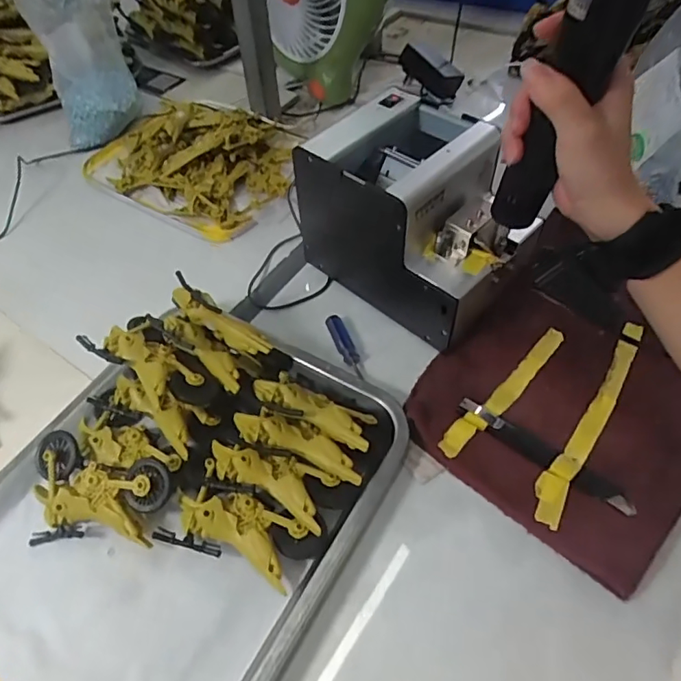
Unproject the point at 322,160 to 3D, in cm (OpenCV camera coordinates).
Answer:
(-1.5, -14.8, 42.7)

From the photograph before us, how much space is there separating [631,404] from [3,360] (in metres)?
0.556

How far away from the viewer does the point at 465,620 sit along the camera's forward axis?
13.76 inches

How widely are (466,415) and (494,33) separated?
0.724 meters

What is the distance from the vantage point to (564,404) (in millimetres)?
442

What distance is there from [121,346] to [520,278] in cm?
35.0

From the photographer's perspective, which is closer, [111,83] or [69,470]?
[69,470]

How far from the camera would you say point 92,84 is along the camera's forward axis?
25.26 inches

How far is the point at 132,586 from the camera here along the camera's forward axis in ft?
1.214

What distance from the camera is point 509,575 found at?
1.209 ft

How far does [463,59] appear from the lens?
2.876ft

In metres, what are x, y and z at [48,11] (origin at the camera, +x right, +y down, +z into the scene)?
(-0.319, -0.360, 0.541)

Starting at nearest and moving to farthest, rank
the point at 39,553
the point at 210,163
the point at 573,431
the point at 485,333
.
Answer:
the point at 39,553 → the point at 573,431 → the point at 485,333 → the point at 210,163

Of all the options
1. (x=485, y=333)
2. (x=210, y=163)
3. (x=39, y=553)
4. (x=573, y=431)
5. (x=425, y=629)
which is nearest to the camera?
(x=425, y=629)

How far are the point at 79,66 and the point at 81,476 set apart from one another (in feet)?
1.715

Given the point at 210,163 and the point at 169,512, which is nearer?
the point at 169,512

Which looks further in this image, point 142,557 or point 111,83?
point 111,83

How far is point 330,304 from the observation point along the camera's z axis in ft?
1.708

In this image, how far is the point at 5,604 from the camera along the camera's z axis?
361mm

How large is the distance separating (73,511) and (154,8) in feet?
2.602

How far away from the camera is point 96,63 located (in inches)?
25.10

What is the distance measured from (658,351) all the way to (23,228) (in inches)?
26.40

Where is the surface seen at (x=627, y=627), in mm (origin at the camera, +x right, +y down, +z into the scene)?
(177, 177, 347)
